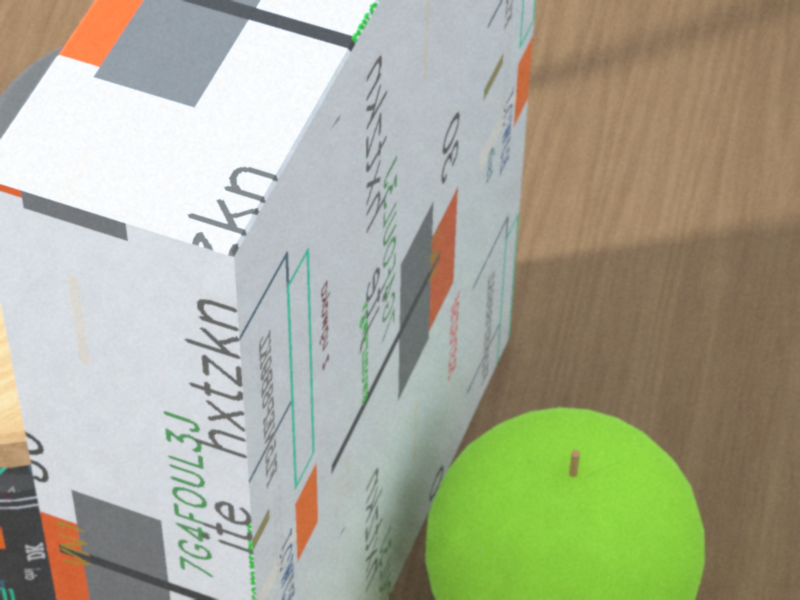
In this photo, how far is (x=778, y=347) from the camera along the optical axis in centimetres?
81.1

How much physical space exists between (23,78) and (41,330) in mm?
344

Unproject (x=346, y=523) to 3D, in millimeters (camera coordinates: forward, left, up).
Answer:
(657, 15, -61)

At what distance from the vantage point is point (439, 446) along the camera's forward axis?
751 millimetres

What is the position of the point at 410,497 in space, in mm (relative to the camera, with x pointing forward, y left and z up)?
(732, -3, -60)

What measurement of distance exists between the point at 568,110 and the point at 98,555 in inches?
13.30

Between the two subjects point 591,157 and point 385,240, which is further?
point 591,157

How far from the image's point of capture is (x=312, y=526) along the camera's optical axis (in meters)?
0.620

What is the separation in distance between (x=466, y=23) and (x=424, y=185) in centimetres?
4.4

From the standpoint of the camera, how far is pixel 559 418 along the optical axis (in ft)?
2.309

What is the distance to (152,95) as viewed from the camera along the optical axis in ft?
1.678

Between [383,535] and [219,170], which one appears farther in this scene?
[383,535]

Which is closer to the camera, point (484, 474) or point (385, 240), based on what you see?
point (385, 240)

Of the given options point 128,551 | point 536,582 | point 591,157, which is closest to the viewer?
point 128,551

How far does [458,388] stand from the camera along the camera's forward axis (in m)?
0.753

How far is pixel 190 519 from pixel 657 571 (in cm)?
16.8

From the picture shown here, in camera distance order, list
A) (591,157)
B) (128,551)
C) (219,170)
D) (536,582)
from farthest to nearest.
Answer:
(591,157) > (536,582) > (128,551) > (219,170)

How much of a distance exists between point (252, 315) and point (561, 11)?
0.427 m

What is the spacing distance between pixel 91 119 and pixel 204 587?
5.51 inches

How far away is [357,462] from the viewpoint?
25.51 inches

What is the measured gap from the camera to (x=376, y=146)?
566 mm

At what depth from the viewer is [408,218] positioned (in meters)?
0.619

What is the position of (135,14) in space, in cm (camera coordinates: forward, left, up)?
(52.7, 5.8, 6.3)
